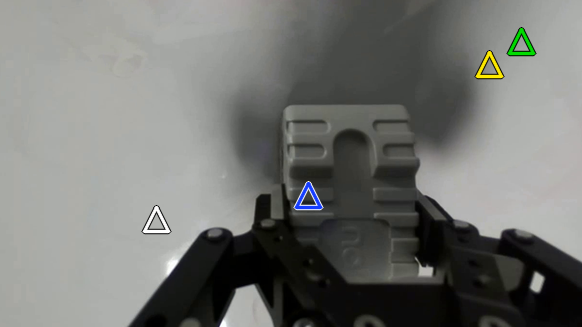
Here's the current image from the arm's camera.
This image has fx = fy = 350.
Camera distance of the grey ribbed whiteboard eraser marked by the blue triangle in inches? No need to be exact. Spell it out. six inches
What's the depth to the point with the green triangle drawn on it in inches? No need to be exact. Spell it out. seven inches
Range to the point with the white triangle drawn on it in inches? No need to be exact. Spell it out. seven inches
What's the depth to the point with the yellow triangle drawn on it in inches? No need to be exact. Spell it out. seven inches
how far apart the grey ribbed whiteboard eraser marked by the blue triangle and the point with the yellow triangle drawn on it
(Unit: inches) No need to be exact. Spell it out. five inches
